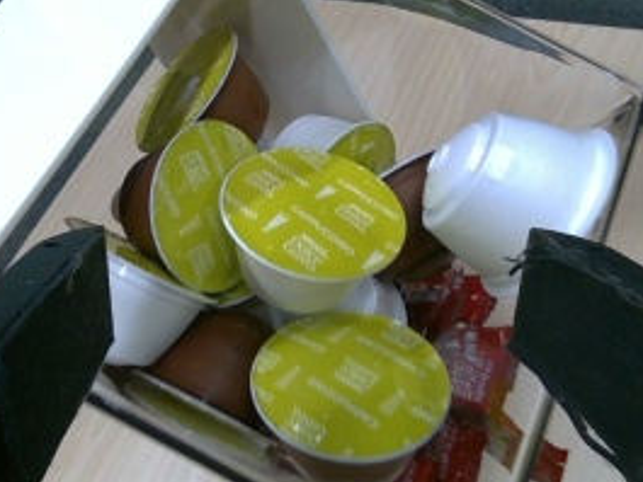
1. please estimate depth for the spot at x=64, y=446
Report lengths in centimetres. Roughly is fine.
34
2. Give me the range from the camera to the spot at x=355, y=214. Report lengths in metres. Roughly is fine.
0.15
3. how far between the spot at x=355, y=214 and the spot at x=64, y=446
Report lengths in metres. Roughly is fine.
0.31
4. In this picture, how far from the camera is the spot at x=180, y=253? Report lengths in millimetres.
148
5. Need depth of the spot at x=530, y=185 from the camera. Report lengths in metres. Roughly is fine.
0.14
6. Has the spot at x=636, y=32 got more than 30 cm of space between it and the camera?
Yes
